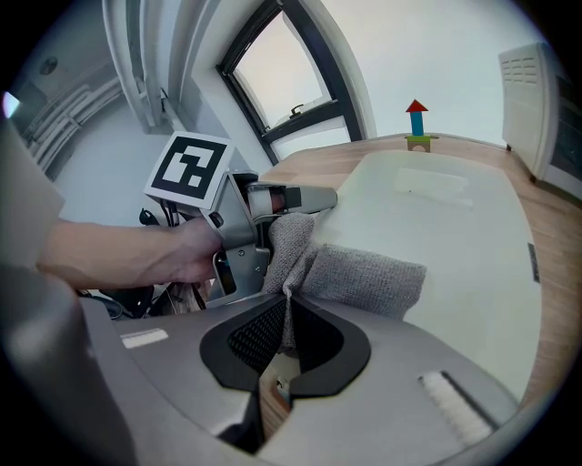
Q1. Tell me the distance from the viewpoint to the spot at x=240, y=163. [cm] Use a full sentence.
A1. The range from the camera to the spot at x=240, y=163 is 127.1 centimetres.

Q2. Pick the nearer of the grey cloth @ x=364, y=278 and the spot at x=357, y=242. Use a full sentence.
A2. From the camera's viewpoint, the closer of the grey cloth @ x=364, y=278 and the spot at x=357, y=242 is the grey cloth @ x=364, y=278.

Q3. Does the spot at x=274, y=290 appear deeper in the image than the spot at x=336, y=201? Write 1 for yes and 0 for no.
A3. 0

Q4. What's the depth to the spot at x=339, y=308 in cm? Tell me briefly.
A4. The depth of the spot at x=339, y=308 is 8.1 centimetres.

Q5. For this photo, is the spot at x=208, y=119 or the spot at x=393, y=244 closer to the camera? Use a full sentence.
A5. Of the two, the spot at x=208, y=119 and the spot at x=393, y=244, the one nearest the camera is the spot at x=393, y=244.

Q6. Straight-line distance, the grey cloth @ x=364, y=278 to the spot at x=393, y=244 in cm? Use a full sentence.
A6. The 3D distance between the grey cloth @ x=364, y=278 and the spot at x=393, y=244 comes to 3.8 centimetres.

